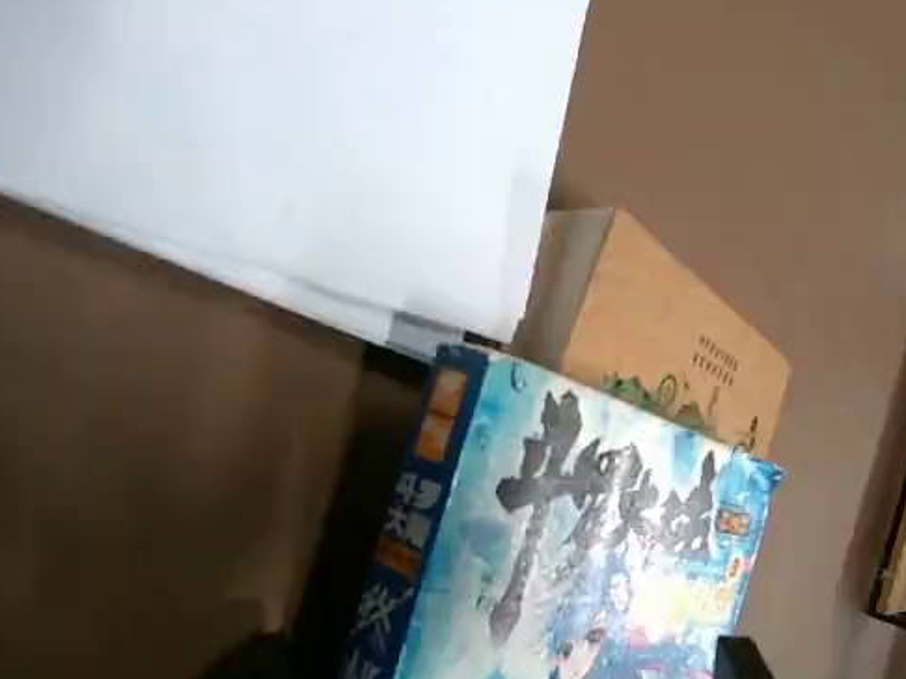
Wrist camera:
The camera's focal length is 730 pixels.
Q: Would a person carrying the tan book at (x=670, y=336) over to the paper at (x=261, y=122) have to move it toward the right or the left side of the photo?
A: left
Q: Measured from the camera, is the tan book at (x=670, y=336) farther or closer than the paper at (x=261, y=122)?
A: farther
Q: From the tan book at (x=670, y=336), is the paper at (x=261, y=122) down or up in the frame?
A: up
